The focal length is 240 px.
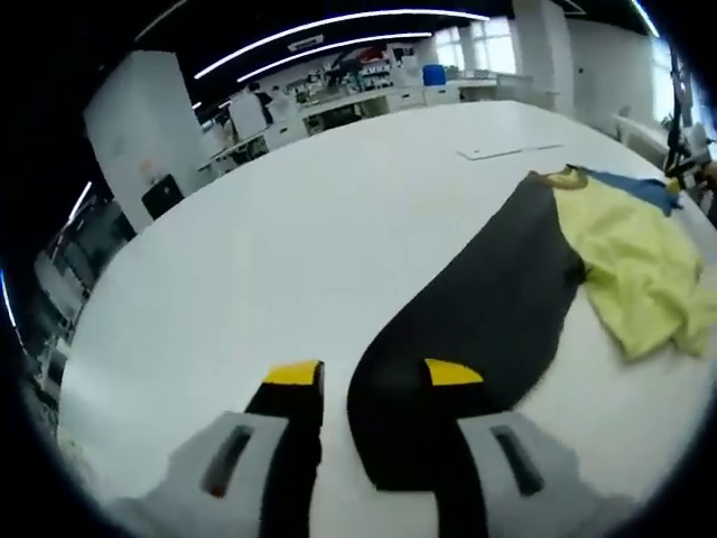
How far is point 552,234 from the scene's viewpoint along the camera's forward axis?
0.20 m

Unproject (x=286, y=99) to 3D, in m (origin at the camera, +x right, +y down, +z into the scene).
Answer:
(-0.750, -1.512, 1.666)

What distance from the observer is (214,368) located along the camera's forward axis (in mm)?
187

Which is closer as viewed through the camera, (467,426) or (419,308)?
(467,426)

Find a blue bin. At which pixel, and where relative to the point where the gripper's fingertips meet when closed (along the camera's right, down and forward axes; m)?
[435, 74], offset (0.690, -2.015, 1.647)

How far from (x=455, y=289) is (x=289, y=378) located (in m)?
0.14

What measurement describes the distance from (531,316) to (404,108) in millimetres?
2335

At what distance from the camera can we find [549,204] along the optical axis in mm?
229

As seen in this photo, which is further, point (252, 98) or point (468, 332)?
point (252, 98)

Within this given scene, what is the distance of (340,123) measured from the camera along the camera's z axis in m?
2.73

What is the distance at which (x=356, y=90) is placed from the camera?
166.05 inches

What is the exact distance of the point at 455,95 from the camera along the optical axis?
1.84 metres

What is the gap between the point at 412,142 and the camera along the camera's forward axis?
479 mm

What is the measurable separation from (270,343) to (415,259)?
0.517 feet

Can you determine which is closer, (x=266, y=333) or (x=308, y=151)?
(x=266, y=333)

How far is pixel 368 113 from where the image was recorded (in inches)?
94.16

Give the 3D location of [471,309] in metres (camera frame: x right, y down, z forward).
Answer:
(0.078, 0.034, 0.165)

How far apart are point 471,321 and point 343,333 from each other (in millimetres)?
101
